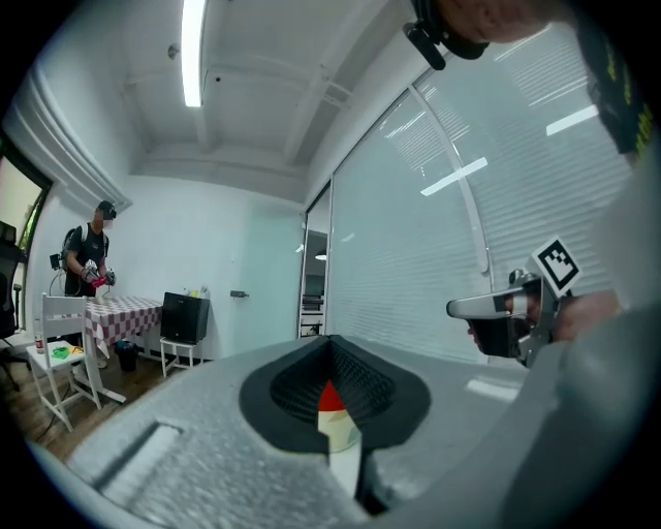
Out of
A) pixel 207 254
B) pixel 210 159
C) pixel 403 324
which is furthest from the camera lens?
pixel 210 159

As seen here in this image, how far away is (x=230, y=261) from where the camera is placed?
6.058ft

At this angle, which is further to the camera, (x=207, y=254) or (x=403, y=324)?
(x=207, y=254)

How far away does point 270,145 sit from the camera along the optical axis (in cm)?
234.6

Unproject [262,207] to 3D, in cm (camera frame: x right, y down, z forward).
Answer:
(-98.2, -80.6, 215.7)

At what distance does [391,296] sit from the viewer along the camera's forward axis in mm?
707

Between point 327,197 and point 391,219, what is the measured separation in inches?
56.41

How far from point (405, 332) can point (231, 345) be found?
205.4 centimetres

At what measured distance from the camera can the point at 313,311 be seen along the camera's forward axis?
2.19m

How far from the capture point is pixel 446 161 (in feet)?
1.62

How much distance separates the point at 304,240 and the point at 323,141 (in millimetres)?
1675

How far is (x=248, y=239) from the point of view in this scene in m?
1.99

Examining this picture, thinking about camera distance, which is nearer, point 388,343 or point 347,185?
point 388,343

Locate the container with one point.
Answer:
(331, 398)

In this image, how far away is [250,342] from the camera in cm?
177.1

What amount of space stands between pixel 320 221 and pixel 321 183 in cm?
67.3

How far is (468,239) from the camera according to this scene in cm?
42.2

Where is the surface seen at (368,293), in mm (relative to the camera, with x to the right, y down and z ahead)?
(224, 187, 859)
